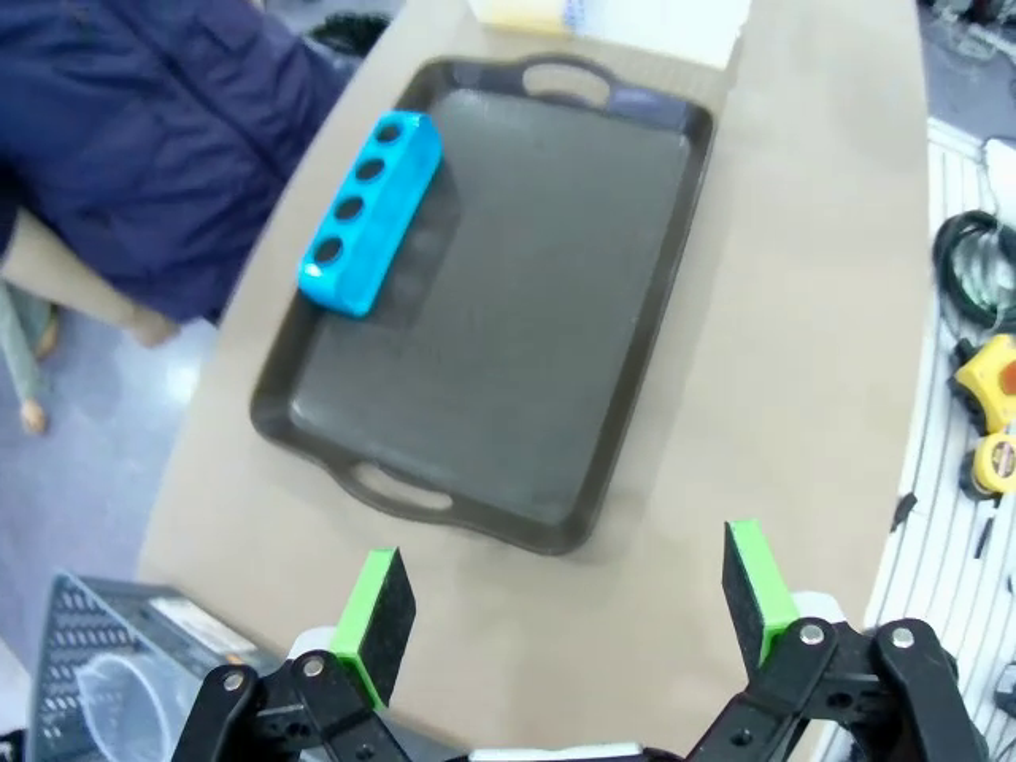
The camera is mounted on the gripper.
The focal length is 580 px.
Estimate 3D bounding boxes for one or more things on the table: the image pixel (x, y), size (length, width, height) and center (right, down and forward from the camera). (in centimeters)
dark gray tray: [491, 384], [42.2, 28.2, 2.3], [-1.2, -10.2, 45.5] cm

